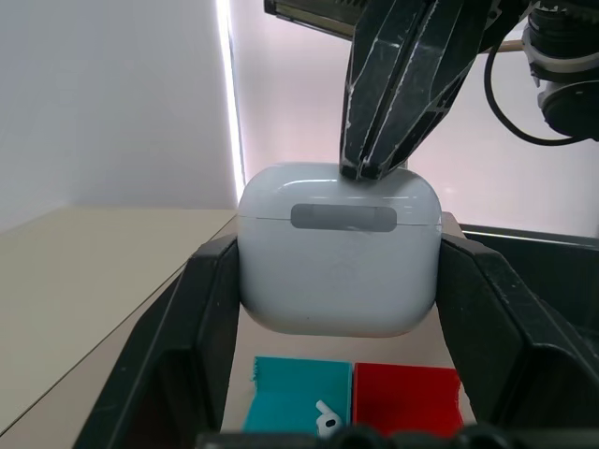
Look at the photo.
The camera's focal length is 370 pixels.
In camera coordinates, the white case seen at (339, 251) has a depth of 8.6 cm.
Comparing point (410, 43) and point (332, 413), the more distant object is point (332, 413).
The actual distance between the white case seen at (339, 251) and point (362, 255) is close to 0.6 cm.
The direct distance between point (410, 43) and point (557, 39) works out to 20.0 cm.
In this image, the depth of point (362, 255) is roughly 8.6 cm.
